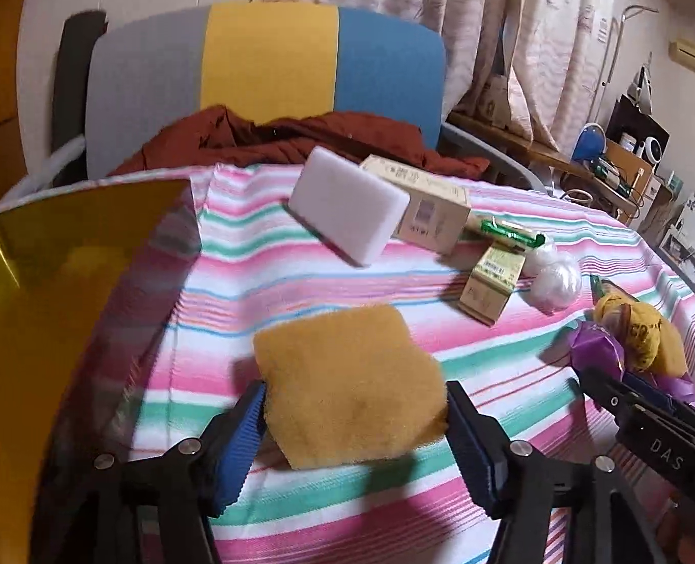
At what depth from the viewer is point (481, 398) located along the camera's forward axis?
0.471ft

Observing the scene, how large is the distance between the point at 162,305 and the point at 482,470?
15.6 cm

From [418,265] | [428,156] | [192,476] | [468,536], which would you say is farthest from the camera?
[428,156]

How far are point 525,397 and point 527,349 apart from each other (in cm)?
4.1

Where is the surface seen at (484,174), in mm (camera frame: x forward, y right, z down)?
(601, 292, -236)

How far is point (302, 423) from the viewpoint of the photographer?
9.8cm

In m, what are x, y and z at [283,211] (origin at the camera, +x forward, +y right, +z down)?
(0.258, -0.054, -0.061)

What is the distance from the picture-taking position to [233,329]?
16.5 cm

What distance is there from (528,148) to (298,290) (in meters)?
1.009

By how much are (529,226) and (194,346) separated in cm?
38.2

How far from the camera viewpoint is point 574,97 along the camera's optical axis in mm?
1052

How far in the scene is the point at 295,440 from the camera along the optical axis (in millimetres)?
97

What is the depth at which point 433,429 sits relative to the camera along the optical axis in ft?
0.319

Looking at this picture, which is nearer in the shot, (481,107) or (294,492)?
(294,492)

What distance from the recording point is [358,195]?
20.9cm

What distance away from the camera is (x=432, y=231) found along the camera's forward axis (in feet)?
0.791

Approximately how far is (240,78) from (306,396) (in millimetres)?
863

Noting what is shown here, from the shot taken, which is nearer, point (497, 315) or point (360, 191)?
point (497, 315)

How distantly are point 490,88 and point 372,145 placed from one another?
0.963 meters

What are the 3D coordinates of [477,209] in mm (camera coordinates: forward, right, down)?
(347, 156, -90)

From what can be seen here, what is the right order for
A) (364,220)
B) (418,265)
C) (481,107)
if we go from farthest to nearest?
1. (481,107)
2. (418,265)
3. (364,220)

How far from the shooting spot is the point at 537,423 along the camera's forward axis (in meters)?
0.133

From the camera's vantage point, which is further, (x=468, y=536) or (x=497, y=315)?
(x=497, y=315)
